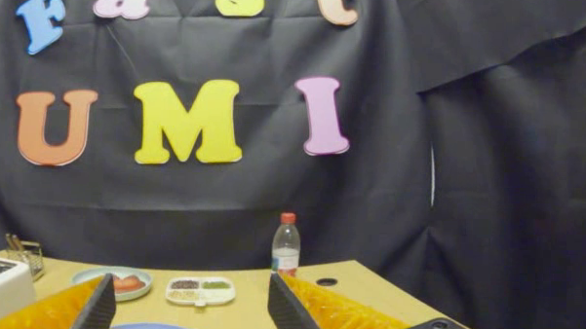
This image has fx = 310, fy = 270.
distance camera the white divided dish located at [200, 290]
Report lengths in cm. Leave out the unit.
67.2
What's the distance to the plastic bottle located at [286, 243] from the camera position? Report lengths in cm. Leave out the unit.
68.0
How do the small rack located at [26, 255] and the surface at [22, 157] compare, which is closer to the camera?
small rack located at [26, 255]
